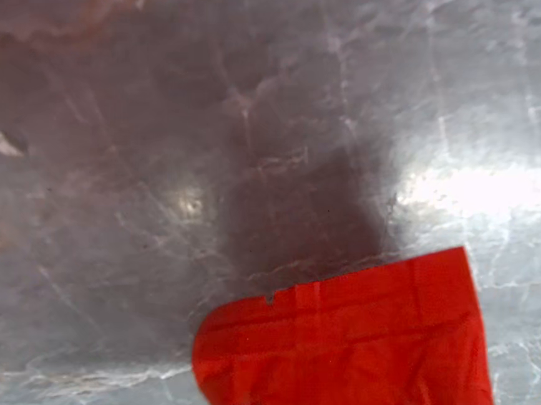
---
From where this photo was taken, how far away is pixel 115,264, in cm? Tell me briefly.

Maybe 10.4 cm.

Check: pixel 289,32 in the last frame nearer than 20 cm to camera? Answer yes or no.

Yes.

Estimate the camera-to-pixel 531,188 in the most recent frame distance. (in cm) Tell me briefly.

It's roughly 8.7 cm from the lens.

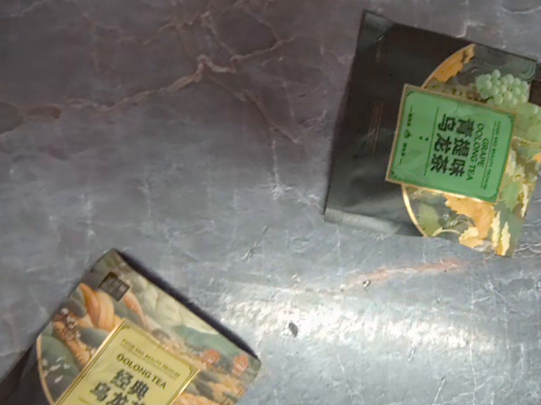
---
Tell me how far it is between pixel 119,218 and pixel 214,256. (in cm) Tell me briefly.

Around 3.9 cm, point to point.

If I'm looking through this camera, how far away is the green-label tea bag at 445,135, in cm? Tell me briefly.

The depth is 16.3 cm.

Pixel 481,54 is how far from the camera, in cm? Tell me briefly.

Around 16.0 cm.

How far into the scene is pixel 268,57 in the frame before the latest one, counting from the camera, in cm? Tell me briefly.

8.1 cm from the camera.

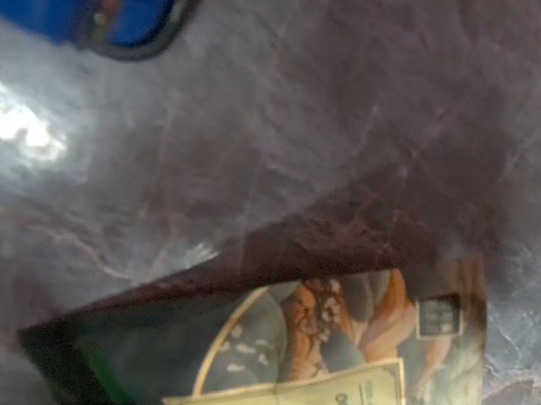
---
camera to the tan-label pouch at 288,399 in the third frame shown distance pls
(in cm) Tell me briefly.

Looks like 9.5 cm.

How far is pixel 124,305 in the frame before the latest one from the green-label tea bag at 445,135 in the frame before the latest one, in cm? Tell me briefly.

Estimated: 14.5 cm.

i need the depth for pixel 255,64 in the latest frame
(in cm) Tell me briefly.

That's 7.3 cm.

